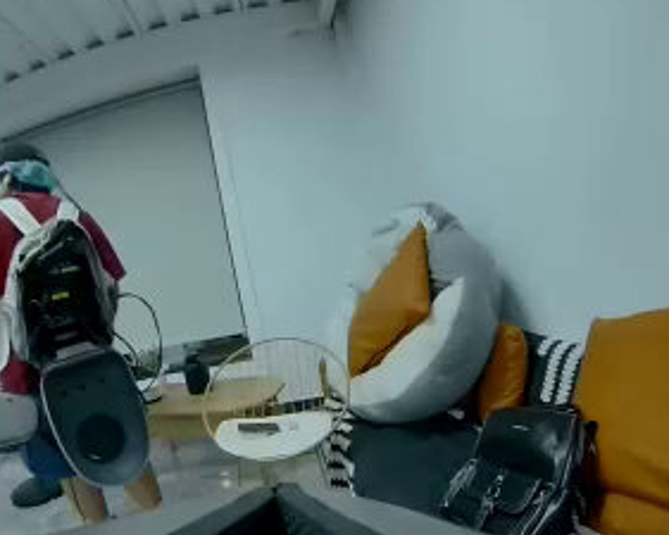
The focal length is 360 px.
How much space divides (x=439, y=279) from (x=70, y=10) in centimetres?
264.1

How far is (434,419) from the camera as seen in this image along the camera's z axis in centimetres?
117.7

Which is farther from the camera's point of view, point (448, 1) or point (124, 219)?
point (124, 219)

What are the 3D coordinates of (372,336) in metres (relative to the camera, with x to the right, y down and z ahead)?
(0.135, 0.237, 1.238)

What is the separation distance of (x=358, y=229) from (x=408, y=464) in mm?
1657

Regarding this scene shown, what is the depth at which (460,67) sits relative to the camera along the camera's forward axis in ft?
4.218

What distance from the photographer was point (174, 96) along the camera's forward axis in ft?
7.913

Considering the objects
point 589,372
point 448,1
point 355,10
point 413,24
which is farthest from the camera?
point 355,10

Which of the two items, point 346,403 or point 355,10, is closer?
point 346,403

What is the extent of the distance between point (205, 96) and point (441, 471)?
252.9cm

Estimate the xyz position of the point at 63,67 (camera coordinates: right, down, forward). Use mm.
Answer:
(-1937, -1564, 2078)

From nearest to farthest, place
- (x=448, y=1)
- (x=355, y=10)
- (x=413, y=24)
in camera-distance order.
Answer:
(x=448, y=1), (x=413, y=24), (x=355, y=10)

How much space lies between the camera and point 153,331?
91.43 inches

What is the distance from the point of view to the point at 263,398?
1.507 metres

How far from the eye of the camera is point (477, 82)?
121.3 cm

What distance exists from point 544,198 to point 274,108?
1.901 meters

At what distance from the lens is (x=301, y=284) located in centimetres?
234.8

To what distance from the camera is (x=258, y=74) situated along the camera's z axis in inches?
92.83

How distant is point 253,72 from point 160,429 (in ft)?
7.673

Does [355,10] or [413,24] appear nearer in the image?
[413,24]

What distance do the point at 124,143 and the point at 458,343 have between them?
2.594 meters

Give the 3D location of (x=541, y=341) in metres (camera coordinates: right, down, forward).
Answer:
(0.653, 0.216, 1.060)

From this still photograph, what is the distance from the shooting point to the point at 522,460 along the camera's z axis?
0.634 m
